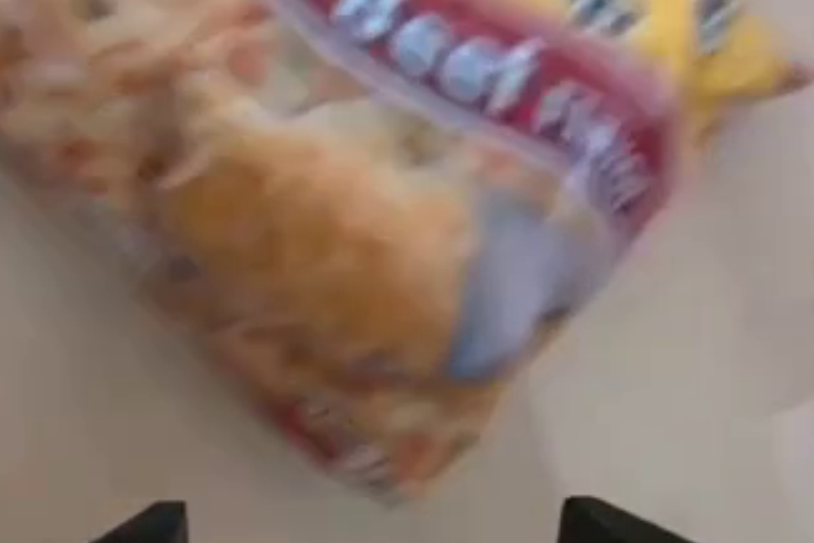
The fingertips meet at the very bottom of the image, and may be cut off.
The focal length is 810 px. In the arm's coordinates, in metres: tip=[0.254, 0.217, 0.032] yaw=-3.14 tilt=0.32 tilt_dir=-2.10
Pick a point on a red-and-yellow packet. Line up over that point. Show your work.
Red-and-yellow packet: at (315, 162)
Spot straight below the gripper: (314, 474)
Offset right in the image ~ -0.009 m
Offset up in the image ~ 0.047 m
Image right, in the arm's axes = (cos(yaw), sin(yaw)) = (cos(-3.14), sin(-3.14)) = (-1.000, -0.002)
Image up, in the arm's axes = (-sin(yaw), cos(yaw)) = (0.002, -1.000)
Move = offset right * image right + offset up * image up = -0.009 * (-1.000, -0.002) + 0.047 * (0.002, -1.000) = (0.009, -0.047) m
New position = tip + move = (0.254, 0.217) + (0.009, -0.047) = (0.263, 0.170) m
Distance to move = sqrt(0.009**2 + (-0.047)**2) = 0.048 m
Lined up before the move (within 0.02 m)? 0.048 >= 0.02, so no
